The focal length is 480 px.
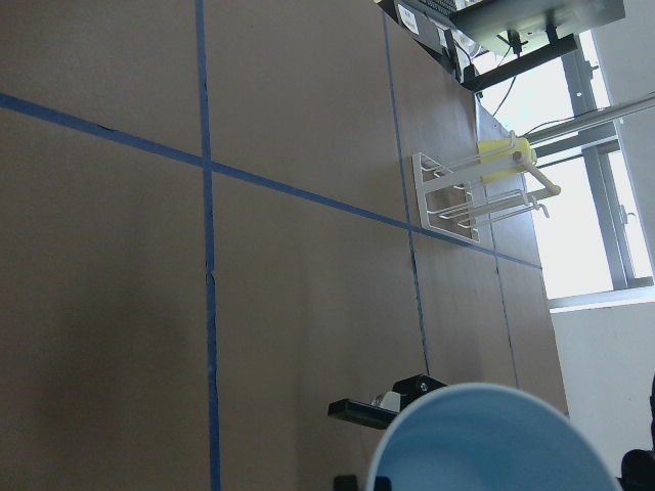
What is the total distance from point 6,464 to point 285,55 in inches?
19.20

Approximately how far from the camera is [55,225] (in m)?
0.323

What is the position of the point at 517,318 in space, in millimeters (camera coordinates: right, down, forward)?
(437, 163, 1099)

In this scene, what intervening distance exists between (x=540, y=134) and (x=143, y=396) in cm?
136.0

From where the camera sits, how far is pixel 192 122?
1.436 feet

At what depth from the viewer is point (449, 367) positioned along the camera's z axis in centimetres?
76.3

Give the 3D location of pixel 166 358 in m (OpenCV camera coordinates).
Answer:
(-0.125, 0.086, 0.369)

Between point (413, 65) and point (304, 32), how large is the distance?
0.350 meters

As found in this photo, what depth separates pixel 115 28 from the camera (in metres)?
0.392

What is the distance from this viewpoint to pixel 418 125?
859mm

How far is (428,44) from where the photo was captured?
1.099 metres

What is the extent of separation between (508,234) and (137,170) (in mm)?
994

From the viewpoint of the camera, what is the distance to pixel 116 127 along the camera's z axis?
37.4cm

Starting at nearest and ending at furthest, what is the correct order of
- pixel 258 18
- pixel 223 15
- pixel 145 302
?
pixel 145 302 < pixel 223 15 < pixel 258 18

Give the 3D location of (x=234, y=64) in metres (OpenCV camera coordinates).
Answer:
(-0.098, -0.193, 0.499)

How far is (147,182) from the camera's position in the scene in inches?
15.23

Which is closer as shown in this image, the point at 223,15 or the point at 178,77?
the point at 178,77

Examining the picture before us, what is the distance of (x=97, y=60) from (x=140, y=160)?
8.2 cm

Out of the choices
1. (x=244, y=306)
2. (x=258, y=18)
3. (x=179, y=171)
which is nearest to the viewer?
(x=179, y=171)

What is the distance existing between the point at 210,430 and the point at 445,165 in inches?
27.66

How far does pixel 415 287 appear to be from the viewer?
72.5cm

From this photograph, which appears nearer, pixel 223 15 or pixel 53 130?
pixel 53 130

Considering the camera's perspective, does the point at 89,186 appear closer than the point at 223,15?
Yes
